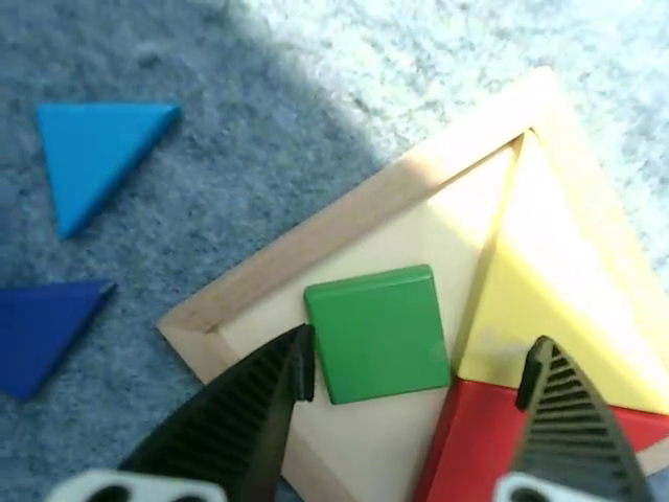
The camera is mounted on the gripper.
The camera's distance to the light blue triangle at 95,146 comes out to 4.6 inches.
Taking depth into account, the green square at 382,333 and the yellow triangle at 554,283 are 1.9 inches apart.
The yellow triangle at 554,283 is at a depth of 5.0 inches.
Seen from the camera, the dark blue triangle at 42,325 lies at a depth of 5.2 inches.
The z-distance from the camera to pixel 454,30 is 4.6 inches.
